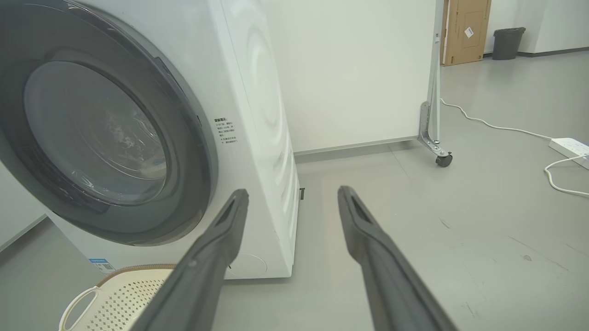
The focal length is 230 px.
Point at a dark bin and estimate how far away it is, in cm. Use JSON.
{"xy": [508, 36], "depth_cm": 214.8}
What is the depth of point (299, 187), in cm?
99.6
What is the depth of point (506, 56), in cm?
225.6
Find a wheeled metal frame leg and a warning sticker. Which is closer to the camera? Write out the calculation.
Wheeled metal frame leg: pixel (444, 155), depth ≈ 93.8 cm
Warning sticker: pixel (223, 124), depth ≈ 39.1 cm
Comparison: 39.1 < 93.8
Closer: warning sticker
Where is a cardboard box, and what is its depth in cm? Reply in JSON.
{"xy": [465, 21], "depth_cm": 216.7}
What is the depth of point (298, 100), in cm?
99.2
